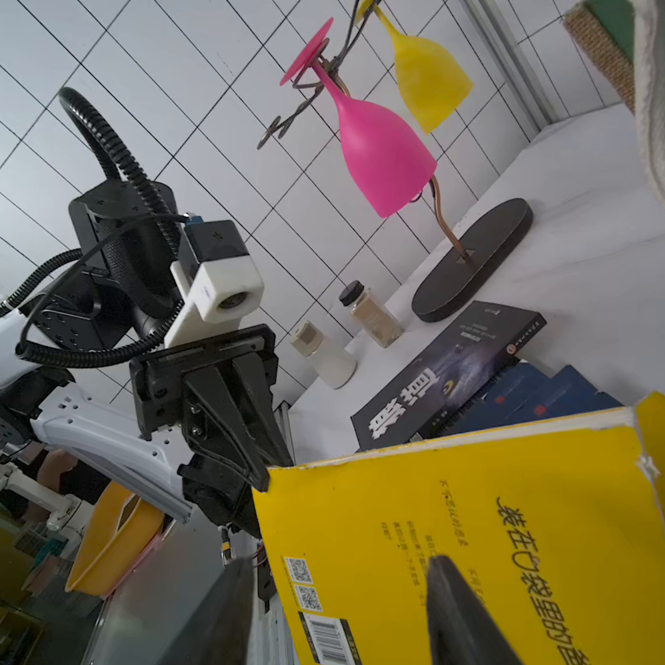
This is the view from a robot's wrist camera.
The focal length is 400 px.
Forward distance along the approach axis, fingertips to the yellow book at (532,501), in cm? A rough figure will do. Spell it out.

Five centimetres

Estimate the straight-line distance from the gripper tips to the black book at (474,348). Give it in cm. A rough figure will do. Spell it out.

Thirty-four centimetres

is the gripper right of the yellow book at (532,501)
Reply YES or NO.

NO

